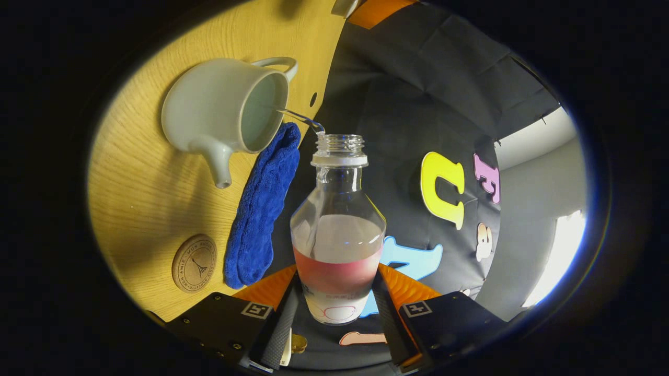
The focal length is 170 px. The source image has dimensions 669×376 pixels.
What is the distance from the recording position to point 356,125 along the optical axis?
1.947ft

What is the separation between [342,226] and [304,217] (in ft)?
0.071

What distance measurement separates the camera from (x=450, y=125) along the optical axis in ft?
2.428

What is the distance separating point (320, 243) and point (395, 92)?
0.967 m

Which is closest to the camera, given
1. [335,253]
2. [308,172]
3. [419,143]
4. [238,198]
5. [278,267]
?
[335,253]

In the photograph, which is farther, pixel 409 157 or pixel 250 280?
pixel 409 157

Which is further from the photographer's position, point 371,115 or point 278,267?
point 371,115

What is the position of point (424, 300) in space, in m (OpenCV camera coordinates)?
(0.048, 0.066, 0.062)

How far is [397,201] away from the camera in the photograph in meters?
0.535

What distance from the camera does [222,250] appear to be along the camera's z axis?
18.2cm

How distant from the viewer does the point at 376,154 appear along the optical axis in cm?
57.0

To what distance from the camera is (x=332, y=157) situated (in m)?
0.085

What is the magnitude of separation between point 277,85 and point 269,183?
19.4cm

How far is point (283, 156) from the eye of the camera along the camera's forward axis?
26.7 centimetres

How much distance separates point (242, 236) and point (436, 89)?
1.277 m

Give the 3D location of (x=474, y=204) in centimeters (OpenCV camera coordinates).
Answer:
(71.5, 7.3, 64.1)

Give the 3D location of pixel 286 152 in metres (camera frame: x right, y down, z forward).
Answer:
(-0.085, -0.078, 0.268)

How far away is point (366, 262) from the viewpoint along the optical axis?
8.5 centimetres

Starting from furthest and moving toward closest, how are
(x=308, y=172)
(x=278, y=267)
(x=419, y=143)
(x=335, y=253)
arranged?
(x=419, y=143) > (x=308, y=172) > (x=278, y=267) > (x=335, y=253)

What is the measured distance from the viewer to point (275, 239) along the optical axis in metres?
0.448

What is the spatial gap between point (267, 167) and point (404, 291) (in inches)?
9.73

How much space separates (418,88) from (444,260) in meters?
1.130

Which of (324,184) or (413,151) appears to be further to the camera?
(413,151)
